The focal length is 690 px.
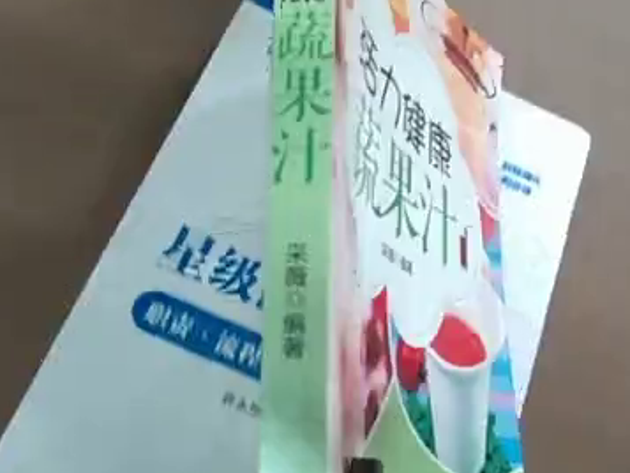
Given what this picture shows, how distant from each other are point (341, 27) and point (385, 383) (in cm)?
8.9

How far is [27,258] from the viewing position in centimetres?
28.6

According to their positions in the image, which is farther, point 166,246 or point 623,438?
point 623,438

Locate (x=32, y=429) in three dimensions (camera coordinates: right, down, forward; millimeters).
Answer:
(-92, 63, 225)

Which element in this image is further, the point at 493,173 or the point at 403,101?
the point at 493,173

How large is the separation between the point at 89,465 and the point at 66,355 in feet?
0.123

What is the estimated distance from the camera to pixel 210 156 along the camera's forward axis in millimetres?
273

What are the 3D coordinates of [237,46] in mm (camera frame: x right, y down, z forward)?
(-32, -80, 297)

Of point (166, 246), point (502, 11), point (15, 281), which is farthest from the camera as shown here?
point (502, 11)

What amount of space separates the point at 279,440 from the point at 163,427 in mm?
128

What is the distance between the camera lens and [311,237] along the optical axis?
0.129 metres

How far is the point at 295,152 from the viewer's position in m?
0.133

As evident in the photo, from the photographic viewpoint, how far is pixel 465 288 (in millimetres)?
234

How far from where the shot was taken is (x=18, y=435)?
0.735 feet

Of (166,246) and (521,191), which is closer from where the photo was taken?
(166,246)

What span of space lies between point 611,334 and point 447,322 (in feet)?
0.532

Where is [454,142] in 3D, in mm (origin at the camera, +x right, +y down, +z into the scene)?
(53, -35, 257)

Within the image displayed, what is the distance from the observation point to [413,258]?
0.669 ft

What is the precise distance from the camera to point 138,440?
0.753ft

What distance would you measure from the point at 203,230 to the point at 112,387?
6.6cm

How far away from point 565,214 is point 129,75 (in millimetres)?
208

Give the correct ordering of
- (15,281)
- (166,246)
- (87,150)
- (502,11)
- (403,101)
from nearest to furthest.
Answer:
(403,101) → (166,246) → (15,281) → (87,150) → (502,11)

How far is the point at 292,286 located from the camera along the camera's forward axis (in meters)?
0.126
